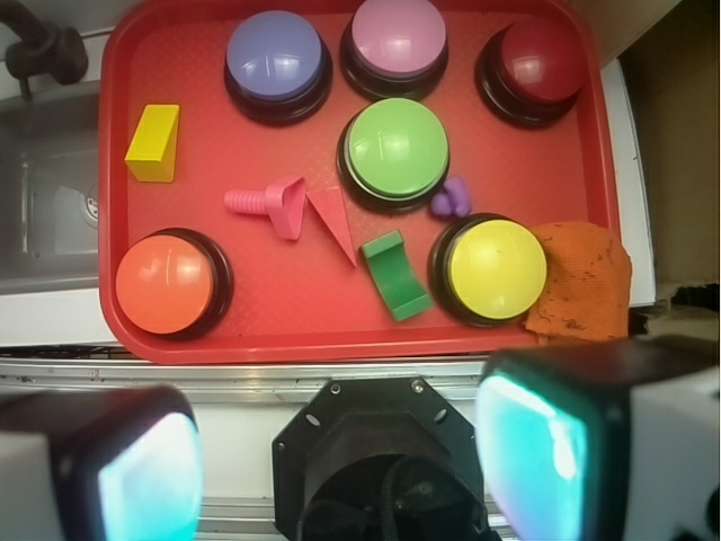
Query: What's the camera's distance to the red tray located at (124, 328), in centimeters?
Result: 28.1 cm
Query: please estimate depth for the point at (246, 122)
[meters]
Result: 0.297 m
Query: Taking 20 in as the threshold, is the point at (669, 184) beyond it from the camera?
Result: no
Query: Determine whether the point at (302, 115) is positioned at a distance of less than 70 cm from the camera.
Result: yes
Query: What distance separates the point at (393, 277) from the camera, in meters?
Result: 0.280 m
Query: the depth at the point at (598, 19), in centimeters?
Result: 27.6 cm
